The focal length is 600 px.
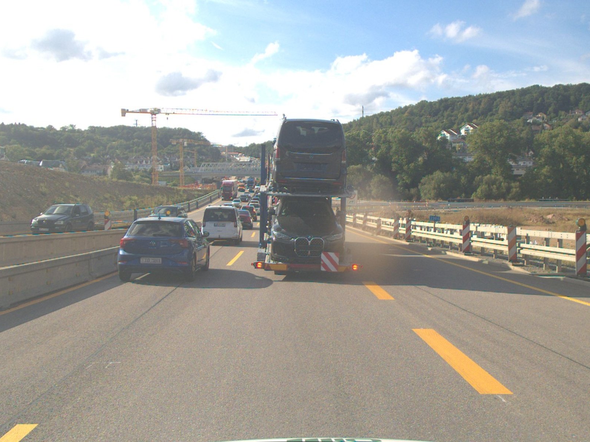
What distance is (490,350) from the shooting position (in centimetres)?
695

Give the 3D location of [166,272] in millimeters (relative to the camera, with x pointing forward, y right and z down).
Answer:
(12872, -2771, 1061)

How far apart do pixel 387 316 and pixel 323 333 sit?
1.83m

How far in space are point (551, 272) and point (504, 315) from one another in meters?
8.71

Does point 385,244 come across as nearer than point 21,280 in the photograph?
No

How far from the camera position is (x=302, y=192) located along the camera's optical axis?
15.3 meters

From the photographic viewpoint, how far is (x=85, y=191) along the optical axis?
67.9 meters

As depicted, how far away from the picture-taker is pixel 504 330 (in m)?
8.22

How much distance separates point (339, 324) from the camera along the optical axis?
8.63 m

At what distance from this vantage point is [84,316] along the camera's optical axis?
904cm

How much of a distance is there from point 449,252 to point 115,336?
62.5 feet

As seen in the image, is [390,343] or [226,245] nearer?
[390,343]

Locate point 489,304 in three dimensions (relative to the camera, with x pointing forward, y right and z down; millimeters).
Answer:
(10682, 3497, 1431)

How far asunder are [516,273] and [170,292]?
32.4 ft

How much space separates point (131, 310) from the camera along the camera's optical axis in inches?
381

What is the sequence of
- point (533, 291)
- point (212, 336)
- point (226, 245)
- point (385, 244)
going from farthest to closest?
point (385, 244)
point (226, 245)
point (533, 291)
point (212, 336)

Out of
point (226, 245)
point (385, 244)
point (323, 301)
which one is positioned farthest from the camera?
point (385, 244)

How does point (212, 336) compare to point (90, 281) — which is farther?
point (90, 281)

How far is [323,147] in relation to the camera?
14457 millimetres

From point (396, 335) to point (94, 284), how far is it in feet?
25.5

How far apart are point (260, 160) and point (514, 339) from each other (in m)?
10.9

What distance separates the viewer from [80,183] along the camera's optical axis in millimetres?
70611

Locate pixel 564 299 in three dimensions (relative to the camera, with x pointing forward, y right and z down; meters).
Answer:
(11.56, 5.25, 1.45)
